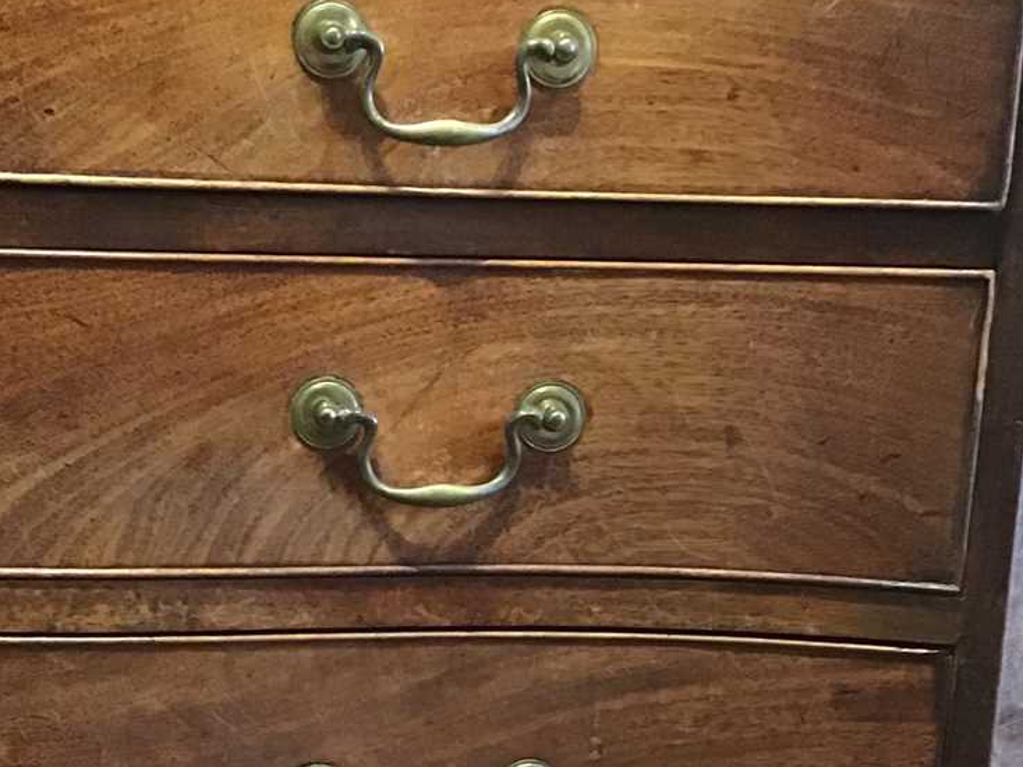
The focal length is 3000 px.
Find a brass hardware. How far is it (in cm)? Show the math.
Position in the image: (367, 50)
Edges: (296, 55), (590, 71)
Apparent size = sqrt((590 - 296)^2 + (71 - 55)^2) = 294 px
Actual size: about 11.2 cm
Distance = focal length * actual size / apparent size = 3000 * 11.2 / 294 = 114.3 cm
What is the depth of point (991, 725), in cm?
121.7
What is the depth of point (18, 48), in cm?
112.9
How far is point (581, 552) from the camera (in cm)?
121.2
